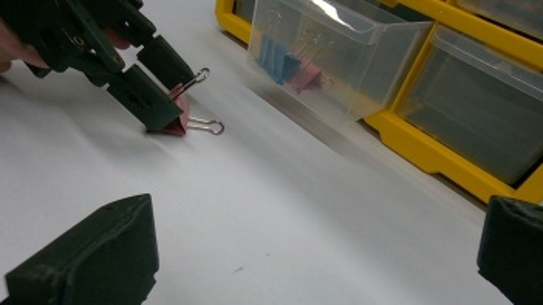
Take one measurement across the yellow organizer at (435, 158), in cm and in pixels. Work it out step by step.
True size ≈ 11.3 cm
Edges: (447, 176), (510, 31)
Apparent size = sqrt((510 - 447)^2 + (176 - 31)^2) = 158 px
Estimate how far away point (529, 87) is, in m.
0.228
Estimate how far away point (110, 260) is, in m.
0.066
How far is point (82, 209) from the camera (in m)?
0.172
